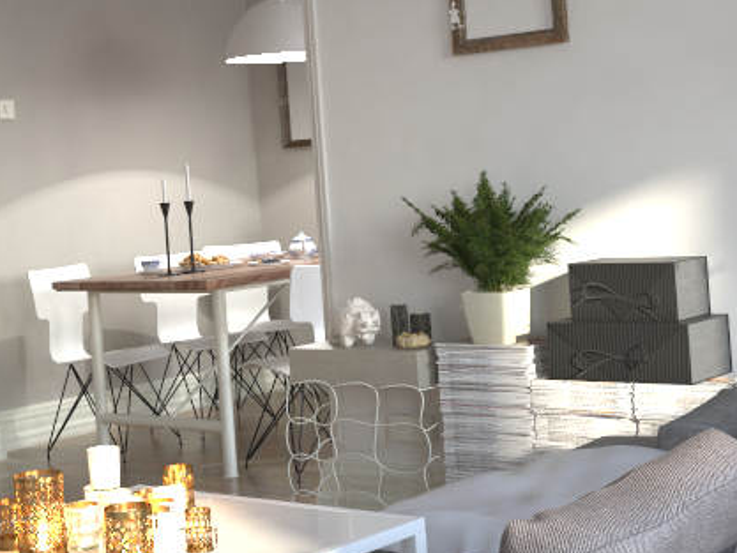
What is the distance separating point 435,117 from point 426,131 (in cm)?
6

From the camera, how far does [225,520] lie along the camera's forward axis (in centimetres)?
286

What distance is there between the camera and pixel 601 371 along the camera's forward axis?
170 inches

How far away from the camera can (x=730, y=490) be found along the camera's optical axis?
161 cm

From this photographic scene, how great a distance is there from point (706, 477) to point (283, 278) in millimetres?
4544

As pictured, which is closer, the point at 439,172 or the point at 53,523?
the point at 53,523

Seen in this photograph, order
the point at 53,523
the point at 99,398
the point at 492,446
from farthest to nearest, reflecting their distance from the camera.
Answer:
the point at 99,398 > the point at 492,446 > the point at 53,523

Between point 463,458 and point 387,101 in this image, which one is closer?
point 463,458

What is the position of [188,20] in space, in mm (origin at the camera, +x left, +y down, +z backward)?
(901, -1282, -7741)

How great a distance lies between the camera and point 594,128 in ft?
14.9

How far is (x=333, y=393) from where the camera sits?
521cm

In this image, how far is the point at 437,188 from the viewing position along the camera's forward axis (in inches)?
193

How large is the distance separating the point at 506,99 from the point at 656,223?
1.97 ft

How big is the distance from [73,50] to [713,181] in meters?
3.70

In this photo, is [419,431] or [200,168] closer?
[419,431]

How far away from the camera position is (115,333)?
7.34 m

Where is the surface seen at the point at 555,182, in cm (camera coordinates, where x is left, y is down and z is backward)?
(-55, -28, -464)

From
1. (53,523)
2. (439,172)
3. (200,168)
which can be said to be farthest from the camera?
(200,168)

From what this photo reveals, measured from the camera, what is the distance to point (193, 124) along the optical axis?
777cm

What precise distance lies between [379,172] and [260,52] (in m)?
1.63

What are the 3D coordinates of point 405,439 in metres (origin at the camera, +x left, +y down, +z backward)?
(-0.11, 0.51, -5.02)

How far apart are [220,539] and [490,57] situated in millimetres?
2377

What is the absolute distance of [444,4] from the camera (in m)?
4.80
